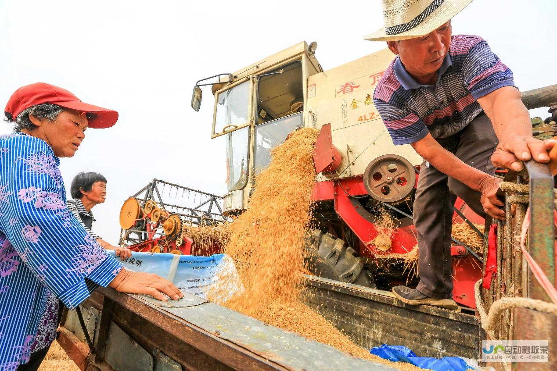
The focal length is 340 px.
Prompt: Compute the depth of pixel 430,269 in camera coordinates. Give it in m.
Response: roughly 1.317 m

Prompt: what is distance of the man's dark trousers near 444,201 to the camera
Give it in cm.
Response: roughly 129.5 cm

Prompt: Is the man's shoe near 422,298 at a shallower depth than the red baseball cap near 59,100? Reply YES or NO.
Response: NO

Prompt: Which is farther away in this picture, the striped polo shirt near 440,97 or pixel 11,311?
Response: the striped polo shirt near 440,97

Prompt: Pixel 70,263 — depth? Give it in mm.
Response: roughly 797 mm

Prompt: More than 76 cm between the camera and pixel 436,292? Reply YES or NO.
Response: YES

